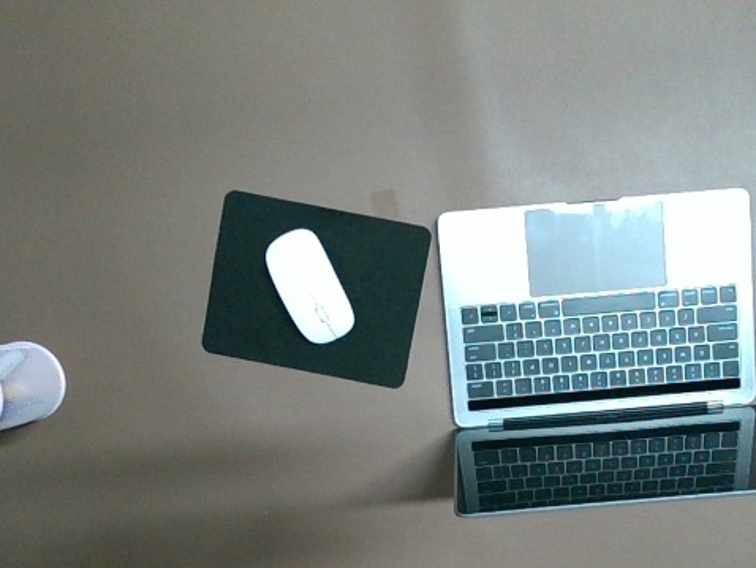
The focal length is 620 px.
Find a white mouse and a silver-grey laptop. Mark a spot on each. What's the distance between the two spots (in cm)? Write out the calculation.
White mouse: pixel (299, 268), depth: about 58.2 cm
Silver-grey laptop: pixel (595, 310), depth: about 59.7 cm
Gap across the image: about 28.7 cm
Depth gap = 59.7 - 58.2 = 1.5 cm
Straight-line distance = sqrt(gap across the image^2 + depth gap^2) = sqrt(28.7^2 + 1.5^2) = 28.7 cm
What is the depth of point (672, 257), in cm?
59.2
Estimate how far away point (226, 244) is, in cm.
59.9
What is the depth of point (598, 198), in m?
0.59
